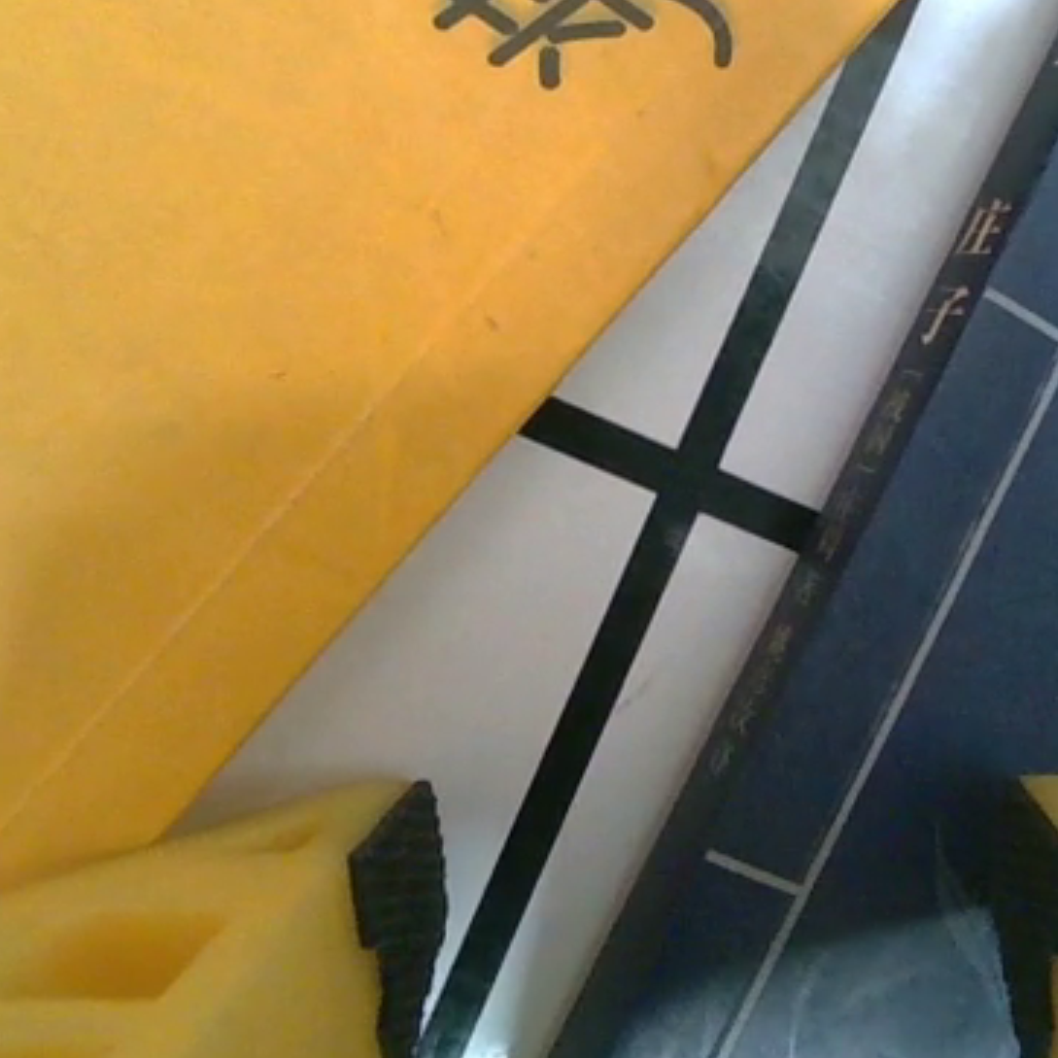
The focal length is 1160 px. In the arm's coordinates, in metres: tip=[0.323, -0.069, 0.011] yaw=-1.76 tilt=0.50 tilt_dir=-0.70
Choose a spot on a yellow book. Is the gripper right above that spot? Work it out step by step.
Yellow book: at (208, 231)
Where the gripper would land: (714, 831)
Offset right in the picture ≈ -0.036 m
Offset up in the picture ≈ 0.047 m
Picture right, in the arm's axes = (cos(yaw), sin(yaw)) = (cos(-1.76), sin(-1.76)) = (-0.188, -0.982)
Picture up, in the arm's axes = (-sin(yaw), cos(yaw)) = (0.982, -0.188)
Move = offset right × picture right + offset up × picture up = -0.036 × (-0.188, -0.982) + 0.047 × (0.982, -0.188) = (0.053, 0.027) m
Goal = tip + move = (0.323, -0.069) + (0.053, 0.027) = (0.376, -0.042) m
Length of the move = √(0.053² + 0.027²) = 0.059 m
Lined up (within 0.02 m)? 0.059 ≥ 0.02, so no
